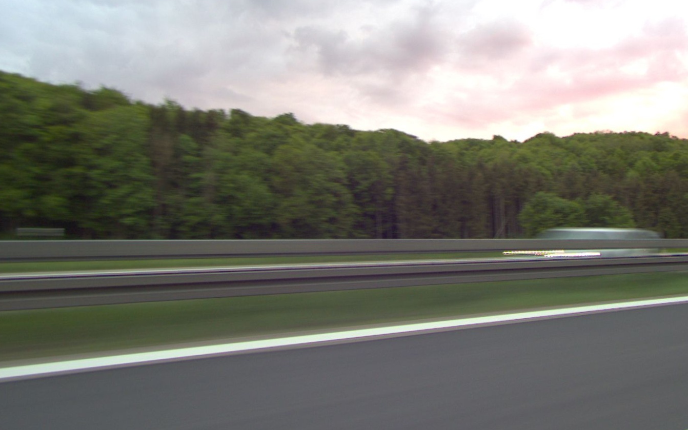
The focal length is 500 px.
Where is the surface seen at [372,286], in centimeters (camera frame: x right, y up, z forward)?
(45, -104, 763)

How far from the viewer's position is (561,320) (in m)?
7.83

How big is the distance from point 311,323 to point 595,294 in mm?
6126

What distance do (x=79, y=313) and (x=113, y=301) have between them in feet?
1.16

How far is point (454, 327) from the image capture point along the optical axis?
23.4ft

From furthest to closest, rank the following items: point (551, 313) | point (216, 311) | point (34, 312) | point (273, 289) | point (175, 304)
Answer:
point (551, 313) > point (216, 311) > point (273, 289) > point (175, 304) > point (34, 312)

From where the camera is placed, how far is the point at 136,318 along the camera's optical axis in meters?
6.62

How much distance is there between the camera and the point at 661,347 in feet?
20.0

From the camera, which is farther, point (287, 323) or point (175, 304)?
point (287, 323)

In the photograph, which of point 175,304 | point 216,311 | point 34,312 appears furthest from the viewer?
point 216,311

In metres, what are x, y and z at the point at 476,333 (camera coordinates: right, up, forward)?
(1.84, -1.58, 6.87)

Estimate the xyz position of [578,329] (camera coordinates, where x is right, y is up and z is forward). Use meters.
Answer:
(3.41, -1.60, 7.13)

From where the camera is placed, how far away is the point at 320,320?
729 cm

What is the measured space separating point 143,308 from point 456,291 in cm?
577

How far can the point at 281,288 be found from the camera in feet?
23.2

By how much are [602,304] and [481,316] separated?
3.04 metres

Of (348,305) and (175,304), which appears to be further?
(348,305)

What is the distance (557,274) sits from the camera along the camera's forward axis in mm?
9541

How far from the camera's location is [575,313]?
8294mm

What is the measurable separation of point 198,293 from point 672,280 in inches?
436

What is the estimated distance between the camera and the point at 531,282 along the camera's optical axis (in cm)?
917

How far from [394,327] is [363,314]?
2.84ft

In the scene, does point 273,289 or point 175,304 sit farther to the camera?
point 273,289
